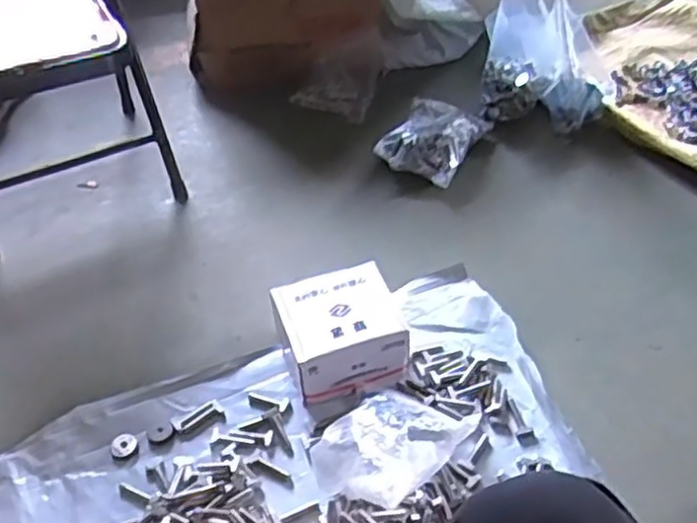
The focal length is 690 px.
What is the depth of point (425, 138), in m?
1.16
